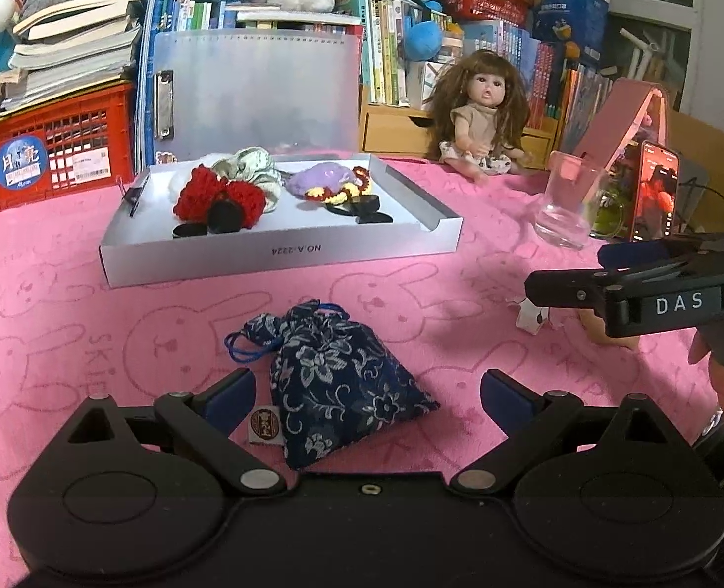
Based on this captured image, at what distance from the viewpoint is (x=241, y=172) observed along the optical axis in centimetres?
35.1

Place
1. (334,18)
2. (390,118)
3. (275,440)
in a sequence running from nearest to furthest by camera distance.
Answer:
(275,440)
(334,18)
(390,118)

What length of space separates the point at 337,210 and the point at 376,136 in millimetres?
299

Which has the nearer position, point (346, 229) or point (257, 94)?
point (346, 229)

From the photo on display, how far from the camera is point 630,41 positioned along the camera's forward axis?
598mm

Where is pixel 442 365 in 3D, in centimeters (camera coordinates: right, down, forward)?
(4.8, 4.3, 21.5)

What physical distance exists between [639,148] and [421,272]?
1.268 ft

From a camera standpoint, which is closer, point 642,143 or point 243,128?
point 642,143

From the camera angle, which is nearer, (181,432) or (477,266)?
(181,432)

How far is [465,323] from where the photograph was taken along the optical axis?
250mm

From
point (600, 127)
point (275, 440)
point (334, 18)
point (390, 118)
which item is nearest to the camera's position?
point (275, 440)

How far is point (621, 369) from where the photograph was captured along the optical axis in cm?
22.1

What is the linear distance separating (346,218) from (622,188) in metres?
0.39

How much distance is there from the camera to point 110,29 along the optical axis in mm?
306

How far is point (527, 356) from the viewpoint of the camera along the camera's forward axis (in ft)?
0.74

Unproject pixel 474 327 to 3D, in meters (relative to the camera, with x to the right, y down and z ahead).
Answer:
(0.077, 0.023, 0.247)

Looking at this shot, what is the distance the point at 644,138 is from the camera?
37.1 cm

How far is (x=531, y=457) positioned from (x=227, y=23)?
2.023 ft

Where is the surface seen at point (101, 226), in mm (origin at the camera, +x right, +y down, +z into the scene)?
(-276, -68, 316)

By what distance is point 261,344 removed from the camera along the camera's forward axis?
0.19m

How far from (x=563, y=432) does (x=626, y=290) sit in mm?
83

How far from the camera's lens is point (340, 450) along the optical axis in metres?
0.16
